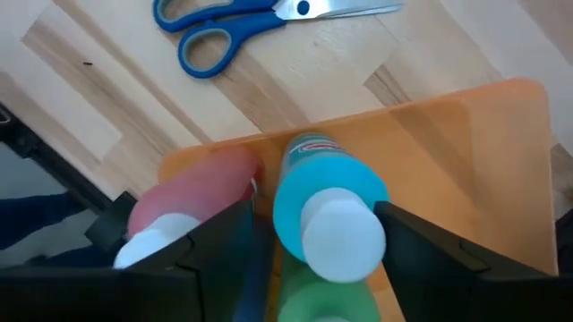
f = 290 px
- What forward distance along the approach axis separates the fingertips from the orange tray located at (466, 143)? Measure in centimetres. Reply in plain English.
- The remaining forward travel before the fingers are even with the orange tray located at (466, 143) is 15 cm.
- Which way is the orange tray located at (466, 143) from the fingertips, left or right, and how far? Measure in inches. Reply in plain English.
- Lining my fingers up with the orange tray located at (466, 143) takes a sideways move of 6 in right.
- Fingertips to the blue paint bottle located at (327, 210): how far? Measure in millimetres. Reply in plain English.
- Straight-line range from the fingertips to the blue paint bottle located at (327, 210): 18 mm.
